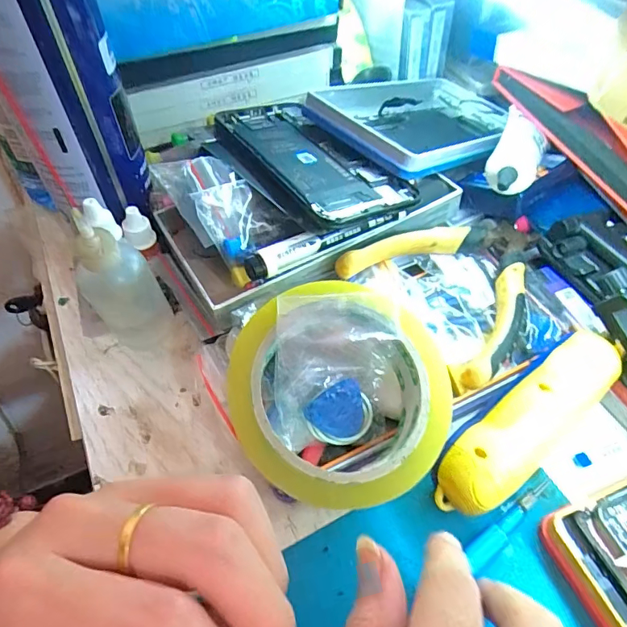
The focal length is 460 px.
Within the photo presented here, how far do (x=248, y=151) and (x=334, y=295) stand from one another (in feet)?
0.395

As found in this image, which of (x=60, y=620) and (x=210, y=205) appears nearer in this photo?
(x=60, y=620)

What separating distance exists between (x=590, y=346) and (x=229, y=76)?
31.3 cm

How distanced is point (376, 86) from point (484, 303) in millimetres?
178

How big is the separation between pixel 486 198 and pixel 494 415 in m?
0.166

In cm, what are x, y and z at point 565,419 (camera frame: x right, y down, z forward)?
(12.2, 5.1, 22.5)

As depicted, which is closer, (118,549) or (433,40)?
(118,549)

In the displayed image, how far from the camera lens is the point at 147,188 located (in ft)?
0.991

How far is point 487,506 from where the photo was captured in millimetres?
210

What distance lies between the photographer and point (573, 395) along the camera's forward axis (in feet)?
0.744

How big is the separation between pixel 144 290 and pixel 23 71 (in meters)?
0.112

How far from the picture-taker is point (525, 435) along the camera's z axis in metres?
0.216

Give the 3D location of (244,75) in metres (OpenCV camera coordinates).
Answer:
(-0.055, -0.190, 0.369)

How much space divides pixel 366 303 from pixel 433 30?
11.64 inches

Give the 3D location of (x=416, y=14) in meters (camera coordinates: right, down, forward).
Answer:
(0.082, -0.240, 0.371)

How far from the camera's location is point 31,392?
69.7 centimetres

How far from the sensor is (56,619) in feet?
0.391

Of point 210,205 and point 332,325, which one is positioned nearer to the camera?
point 332,325

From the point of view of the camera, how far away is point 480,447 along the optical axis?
0.694 ft

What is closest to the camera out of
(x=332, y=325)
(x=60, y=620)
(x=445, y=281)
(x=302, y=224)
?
(x=60, y=620)

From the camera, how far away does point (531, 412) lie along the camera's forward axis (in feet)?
0.721

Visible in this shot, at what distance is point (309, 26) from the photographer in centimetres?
33.1

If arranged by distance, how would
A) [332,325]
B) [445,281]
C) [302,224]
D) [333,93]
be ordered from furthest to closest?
1. [333,93]
2. [445,281]
3. [302,224]
4. [332,325]
